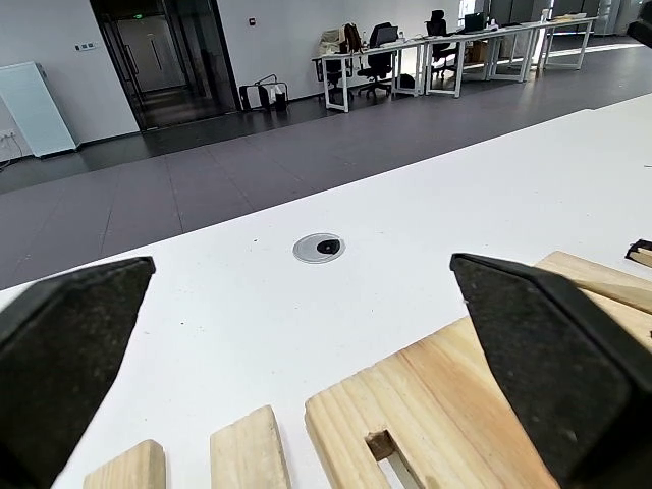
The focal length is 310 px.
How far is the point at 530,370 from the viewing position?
6.5cm

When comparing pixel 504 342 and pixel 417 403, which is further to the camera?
pixel 417 403

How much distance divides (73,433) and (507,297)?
0.326 feet

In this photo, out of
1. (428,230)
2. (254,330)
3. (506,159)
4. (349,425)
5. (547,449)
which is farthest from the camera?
(506,159)

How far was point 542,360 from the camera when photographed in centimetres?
6.1

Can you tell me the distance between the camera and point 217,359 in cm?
24.8

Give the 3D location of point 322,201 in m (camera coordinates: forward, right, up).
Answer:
(0.486, -0.002, 0.090)

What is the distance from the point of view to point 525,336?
0.066 m

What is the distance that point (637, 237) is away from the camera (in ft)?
1.060

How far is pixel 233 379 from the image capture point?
230 mm

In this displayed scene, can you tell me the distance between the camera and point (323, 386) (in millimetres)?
215

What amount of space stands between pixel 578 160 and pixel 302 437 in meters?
0.607

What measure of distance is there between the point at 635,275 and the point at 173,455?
0.389 meters

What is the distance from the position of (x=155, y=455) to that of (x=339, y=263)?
22.6cm

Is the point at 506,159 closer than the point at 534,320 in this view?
No

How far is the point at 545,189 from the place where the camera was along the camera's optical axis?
17.25 inches

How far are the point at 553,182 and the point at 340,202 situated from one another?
0.313 meters

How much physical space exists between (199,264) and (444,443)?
1.020ft

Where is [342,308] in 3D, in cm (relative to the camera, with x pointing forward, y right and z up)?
(28.3, 1.7, -4.6)

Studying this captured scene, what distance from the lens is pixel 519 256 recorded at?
31.9 centimetres

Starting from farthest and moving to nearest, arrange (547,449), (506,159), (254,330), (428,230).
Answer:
(506,159)
(428,230)
(254,330)
(547,449)

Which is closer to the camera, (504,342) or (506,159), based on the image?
(504,342)

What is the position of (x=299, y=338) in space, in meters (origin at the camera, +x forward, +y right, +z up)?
(0.257, -0.021, -0.067)
